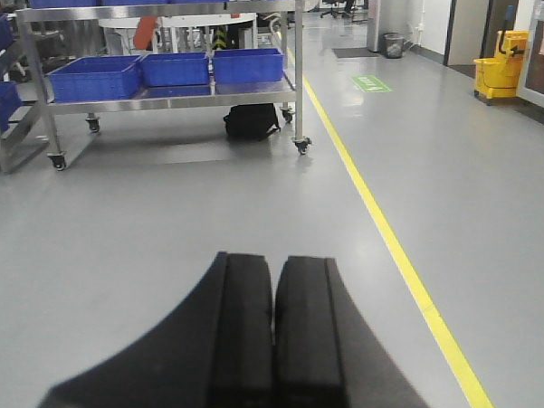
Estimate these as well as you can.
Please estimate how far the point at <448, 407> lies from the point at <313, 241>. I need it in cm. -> 80.4 cm
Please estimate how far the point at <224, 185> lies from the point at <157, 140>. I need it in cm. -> 88.7 cm
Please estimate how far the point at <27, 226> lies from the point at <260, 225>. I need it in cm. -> 102.0 cm
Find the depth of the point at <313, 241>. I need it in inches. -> 72.3 in
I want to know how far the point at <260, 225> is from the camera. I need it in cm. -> 195.4 cm
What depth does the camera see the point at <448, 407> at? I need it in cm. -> 116.6 cm
